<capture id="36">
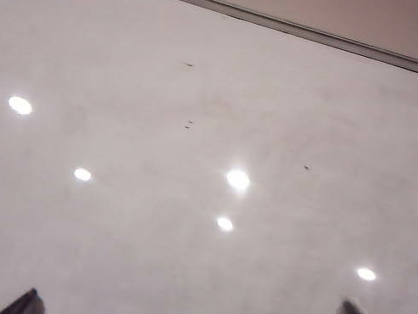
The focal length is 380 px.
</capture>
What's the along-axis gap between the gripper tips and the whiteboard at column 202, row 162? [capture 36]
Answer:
~25.0 cm.
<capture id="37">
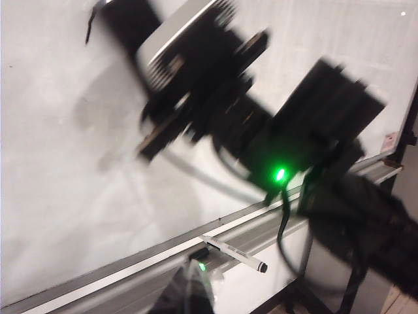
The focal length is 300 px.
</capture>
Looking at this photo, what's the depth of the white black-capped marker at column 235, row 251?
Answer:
~47.8 cm.
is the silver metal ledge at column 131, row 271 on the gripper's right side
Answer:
No.
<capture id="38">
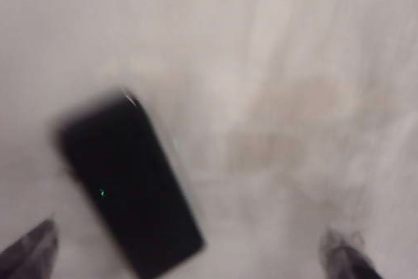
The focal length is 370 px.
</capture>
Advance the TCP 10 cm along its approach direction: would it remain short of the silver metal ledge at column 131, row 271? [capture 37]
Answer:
Yes.
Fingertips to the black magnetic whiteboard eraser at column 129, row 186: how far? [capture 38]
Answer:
~16.8 cm.
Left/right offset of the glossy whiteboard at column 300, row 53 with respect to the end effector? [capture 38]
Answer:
6.4 cm right.
